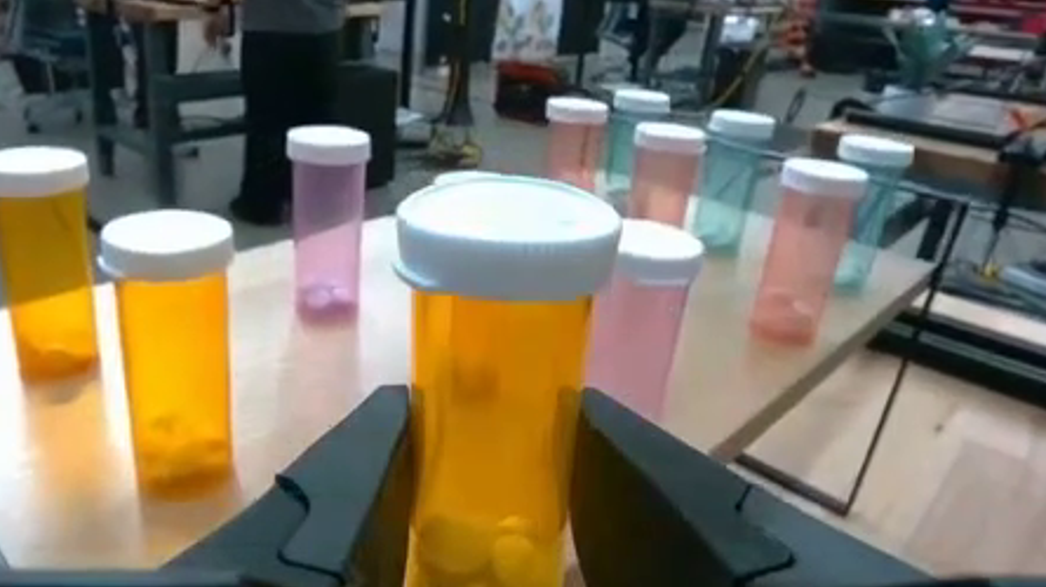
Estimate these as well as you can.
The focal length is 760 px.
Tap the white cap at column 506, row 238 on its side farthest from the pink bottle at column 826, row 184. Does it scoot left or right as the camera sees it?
right
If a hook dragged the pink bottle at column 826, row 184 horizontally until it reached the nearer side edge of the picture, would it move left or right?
right
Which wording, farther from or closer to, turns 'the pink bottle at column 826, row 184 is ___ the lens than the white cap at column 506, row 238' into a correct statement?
farther from
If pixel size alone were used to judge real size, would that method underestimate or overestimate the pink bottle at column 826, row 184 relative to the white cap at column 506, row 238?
underestimate
